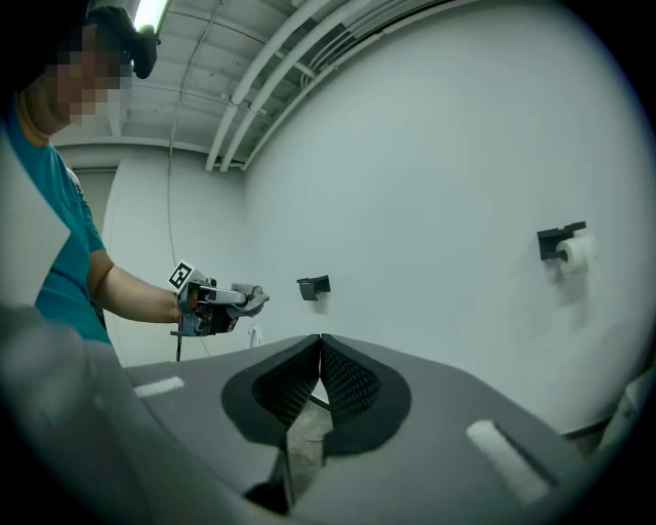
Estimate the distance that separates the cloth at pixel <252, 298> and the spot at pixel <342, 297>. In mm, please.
Roughly 629 millimeters
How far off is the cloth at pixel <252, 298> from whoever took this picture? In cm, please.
Roughly 29.6 centimeters
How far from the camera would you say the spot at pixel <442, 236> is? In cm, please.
Roughly 52.1 centimeters
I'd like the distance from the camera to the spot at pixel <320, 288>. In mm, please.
Roughly 907 millimeters
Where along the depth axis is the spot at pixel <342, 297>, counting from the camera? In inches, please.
Roughly 33.8 inches
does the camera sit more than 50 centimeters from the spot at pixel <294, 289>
Yes
